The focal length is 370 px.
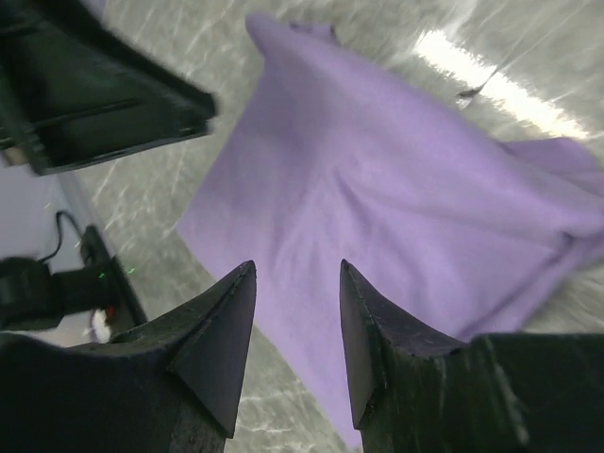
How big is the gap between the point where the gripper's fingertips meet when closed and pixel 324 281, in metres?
0.109

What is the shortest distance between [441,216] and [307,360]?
0.466ft

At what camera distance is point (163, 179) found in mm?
428

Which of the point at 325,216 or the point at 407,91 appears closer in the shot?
the point at 407,91

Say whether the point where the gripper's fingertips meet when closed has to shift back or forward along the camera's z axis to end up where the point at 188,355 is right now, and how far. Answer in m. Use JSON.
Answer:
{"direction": "back", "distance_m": 0.080}

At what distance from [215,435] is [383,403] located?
4.9 cm

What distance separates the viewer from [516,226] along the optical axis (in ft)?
0.577

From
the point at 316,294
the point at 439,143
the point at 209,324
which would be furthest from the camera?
the point at 316,294

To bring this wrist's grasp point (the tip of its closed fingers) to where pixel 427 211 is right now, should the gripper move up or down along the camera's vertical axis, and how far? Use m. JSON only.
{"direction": "up", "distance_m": 0.026}

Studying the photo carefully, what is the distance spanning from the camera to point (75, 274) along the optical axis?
1.631 feet

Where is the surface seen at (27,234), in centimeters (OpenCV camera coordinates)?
(-56.6, 1.9, 73.6)

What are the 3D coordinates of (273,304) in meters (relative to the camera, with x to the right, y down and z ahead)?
(-0.027, 0.059, 0.277)

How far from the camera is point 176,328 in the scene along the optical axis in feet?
0.265

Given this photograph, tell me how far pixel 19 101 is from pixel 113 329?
17.26 inches

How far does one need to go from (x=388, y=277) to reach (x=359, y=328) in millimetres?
139

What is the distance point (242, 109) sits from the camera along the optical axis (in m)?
0.329

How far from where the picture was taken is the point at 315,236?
258 millimetres

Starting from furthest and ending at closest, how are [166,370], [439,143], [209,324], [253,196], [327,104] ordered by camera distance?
1. [253,196]
2. [327,104]
3. [439,143]
4. [209,324]
5. [166,370]

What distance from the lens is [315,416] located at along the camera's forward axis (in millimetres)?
294

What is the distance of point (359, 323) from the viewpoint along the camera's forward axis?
0.089 metres

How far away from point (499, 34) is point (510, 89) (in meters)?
0.030

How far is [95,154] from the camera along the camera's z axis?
18.8cm

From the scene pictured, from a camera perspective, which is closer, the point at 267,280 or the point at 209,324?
the point at 209,324

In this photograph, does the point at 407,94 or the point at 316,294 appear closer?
the point at 407,94

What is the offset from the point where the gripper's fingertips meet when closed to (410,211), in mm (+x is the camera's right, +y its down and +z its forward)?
(63, -26, 64)

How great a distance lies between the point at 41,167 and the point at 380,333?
183 millimetres

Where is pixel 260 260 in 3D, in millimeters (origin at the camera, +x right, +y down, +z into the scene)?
(-37, 27, 280)
